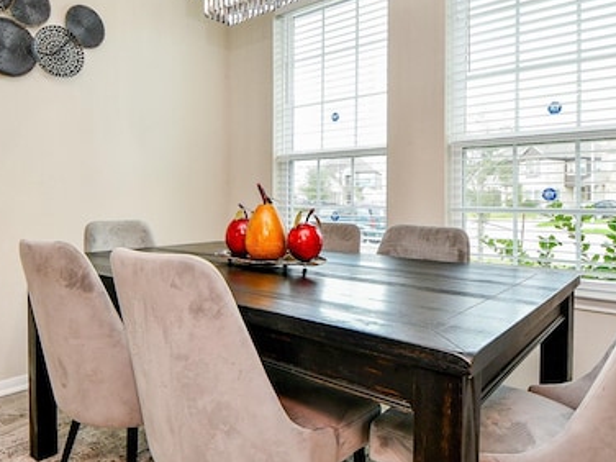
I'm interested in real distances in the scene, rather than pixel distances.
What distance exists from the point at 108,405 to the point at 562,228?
2.16 m

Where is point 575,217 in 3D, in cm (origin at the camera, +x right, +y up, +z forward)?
(127, 8, 234)

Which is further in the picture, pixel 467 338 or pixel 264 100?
pixel 264 100

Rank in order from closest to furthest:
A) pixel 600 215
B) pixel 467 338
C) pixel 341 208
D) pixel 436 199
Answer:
1. pixel 467 338
2. pixel 600 215
3. pixel 436 199
4. pixel 341 208

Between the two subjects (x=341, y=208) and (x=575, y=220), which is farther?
(x=341, y=208)

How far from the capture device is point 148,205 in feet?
10.4

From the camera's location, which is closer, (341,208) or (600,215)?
(600,215)

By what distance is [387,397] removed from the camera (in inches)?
38.7

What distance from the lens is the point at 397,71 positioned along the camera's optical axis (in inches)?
109

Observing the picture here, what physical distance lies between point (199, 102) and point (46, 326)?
2460mm

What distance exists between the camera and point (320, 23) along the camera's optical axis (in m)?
3.18

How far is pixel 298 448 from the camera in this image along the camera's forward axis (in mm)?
1091

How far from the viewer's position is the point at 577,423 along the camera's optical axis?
99 cm

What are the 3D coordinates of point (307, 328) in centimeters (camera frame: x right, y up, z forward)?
(-1, -21, 104)

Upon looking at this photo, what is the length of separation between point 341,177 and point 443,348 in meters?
2.40

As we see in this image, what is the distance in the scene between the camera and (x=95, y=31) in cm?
270

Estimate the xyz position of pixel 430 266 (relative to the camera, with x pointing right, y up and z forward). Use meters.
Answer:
(0.47, -0.13, 1.87)

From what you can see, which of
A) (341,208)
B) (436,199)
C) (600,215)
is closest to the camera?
(600,215)

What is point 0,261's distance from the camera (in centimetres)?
241

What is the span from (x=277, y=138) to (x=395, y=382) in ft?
8.90

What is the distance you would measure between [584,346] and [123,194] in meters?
2.75

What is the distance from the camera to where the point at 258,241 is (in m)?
1.66

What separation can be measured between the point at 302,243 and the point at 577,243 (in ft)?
4.87
